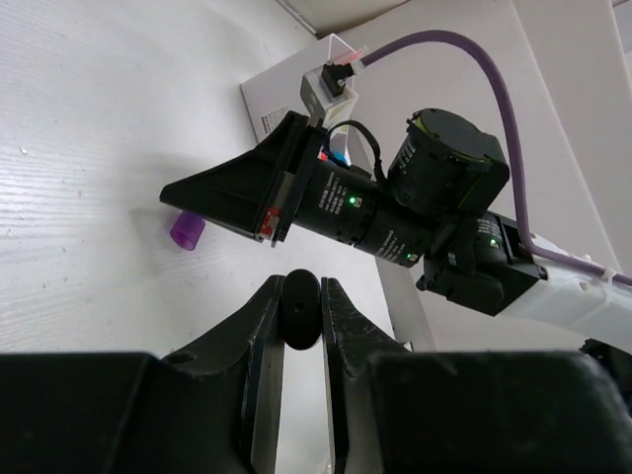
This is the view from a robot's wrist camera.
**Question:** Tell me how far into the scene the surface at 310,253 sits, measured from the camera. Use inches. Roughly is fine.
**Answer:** 22 inches

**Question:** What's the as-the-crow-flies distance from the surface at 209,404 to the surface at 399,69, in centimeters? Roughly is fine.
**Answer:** 91 centimeters

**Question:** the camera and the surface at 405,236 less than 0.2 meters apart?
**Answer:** No

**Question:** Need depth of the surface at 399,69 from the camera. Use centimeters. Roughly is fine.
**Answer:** 84 centimeters

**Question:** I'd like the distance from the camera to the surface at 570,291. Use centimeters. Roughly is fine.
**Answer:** 30 centimeters

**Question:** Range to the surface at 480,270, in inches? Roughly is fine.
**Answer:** 11 inches

